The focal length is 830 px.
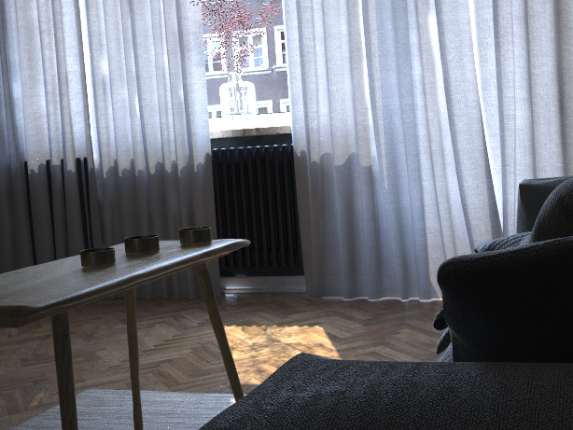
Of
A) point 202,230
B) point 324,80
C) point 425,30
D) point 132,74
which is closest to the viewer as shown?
point 202,230

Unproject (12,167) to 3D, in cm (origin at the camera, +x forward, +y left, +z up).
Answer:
(453, 145, 25)

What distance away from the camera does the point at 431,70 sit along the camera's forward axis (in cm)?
359

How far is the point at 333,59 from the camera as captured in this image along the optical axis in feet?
12.4

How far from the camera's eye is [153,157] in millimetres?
4189

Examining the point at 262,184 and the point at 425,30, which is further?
the point at 262,184

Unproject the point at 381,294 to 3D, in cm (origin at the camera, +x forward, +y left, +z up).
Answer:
(382, -44, -37)

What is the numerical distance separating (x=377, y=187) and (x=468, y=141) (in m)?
0.49

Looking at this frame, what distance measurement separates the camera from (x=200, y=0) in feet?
12.9

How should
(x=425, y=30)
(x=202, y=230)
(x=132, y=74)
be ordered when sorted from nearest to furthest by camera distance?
(x=202, y=230), (x=425, y=30), (x=132, y=74)

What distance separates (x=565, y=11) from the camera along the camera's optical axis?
11.1 ft

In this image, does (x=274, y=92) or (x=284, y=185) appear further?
(x=274, y=92)

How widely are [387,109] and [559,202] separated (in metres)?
2.93

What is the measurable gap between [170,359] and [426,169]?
142cm

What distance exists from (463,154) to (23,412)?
6.70ft

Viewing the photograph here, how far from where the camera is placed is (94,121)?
4.32m

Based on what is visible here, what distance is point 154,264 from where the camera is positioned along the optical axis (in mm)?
1582

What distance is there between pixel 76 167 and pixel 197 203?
2.45 feet

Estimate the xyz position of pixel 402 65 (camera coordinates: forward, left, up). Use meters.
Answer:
(3.64, -0.52, 0.67)

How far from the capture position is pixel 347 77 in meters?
3.81

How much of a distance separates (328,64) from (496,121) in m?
0.81

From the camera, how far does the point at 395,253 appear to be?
3744 millimetres

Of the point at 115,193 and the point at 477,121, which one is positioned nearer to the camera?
the point at 477,121
